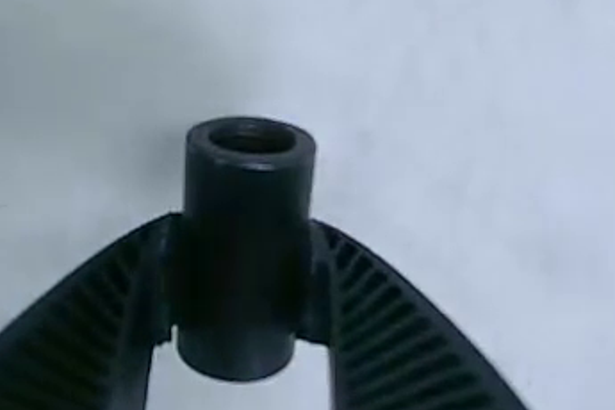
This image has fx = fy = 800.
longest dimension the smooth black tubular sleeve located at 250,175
Approx. 4.1 cm
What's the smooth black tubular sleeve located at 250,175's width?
Approx. 1.8 cm
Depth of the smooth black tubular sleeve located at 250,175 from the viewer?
Approx. 11.0 cm
